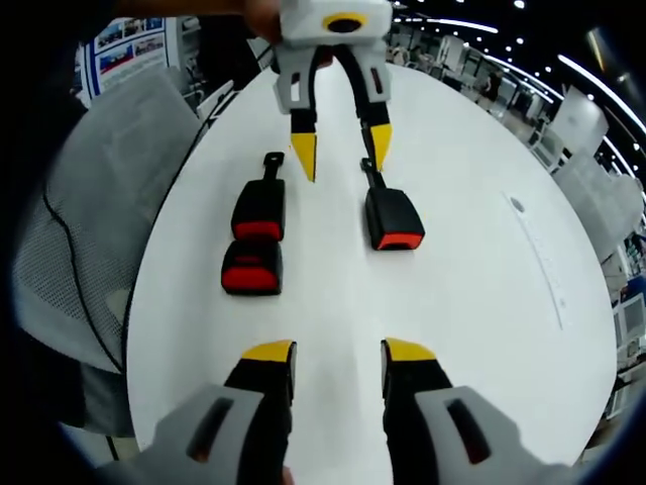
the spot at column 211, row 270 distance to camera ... 7.1 inches.
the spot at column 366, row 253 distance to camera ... 8.1 inches.
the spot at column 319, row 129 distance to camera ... 13.1 inches.
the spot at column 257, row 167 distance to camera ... 10.4 inches.
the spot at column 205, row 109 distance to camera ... 20.7 inches.
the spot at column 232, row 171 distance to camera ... 10.2 inches.
